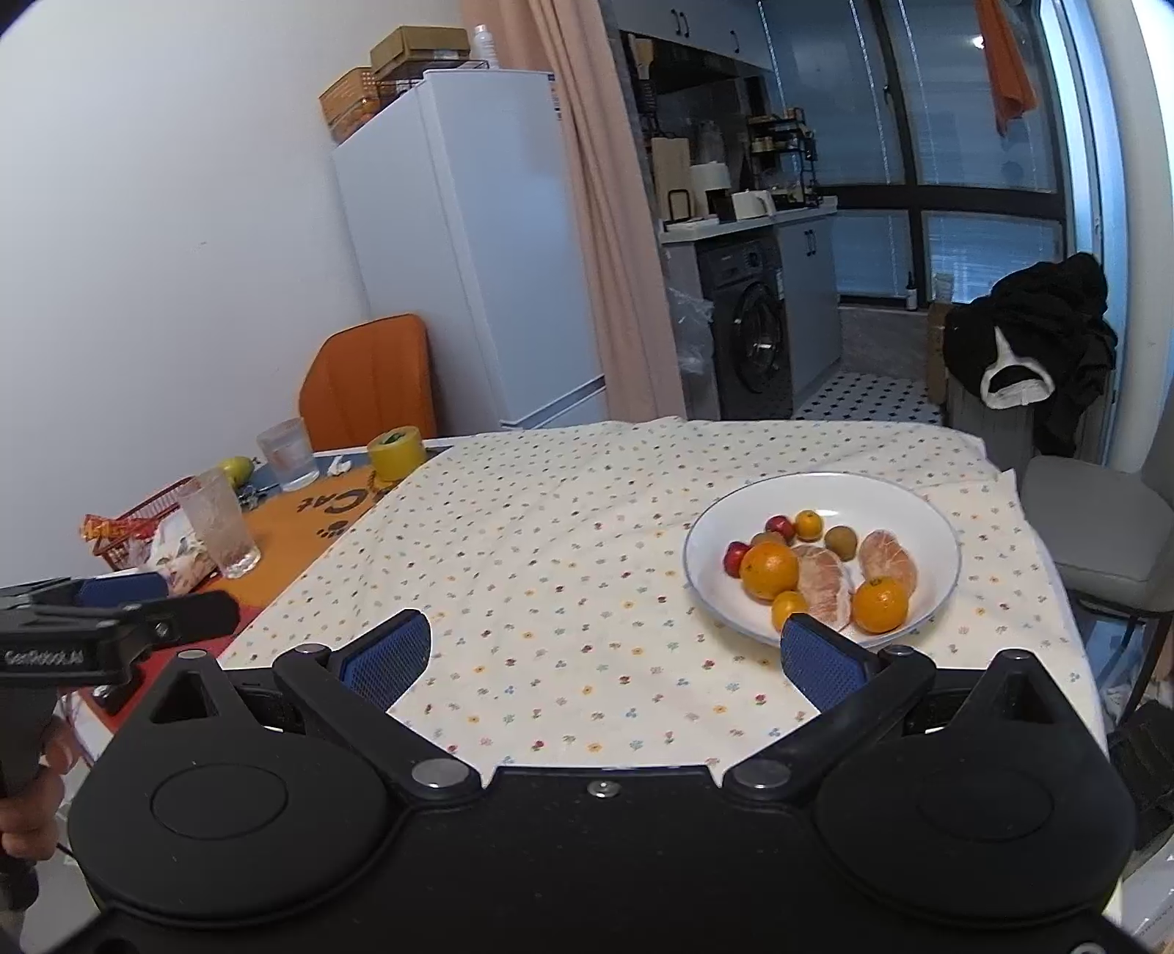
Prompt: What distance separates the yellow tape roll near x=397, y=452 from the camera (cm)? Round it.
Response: 71 cm.

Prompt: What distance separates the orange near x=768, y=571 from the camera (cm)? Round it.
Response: 36 cm.

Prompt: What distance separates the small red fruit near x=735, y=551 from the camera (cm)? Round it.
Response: 40 cm.

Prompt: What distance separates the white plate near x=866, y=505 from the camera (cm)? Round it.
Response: 42 cm.

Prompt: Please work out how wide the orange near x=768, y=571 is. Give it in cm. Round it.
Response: 4 cm.

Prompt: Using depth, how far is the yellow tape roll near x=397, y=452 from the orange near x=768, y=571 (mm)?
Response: 539 mm.

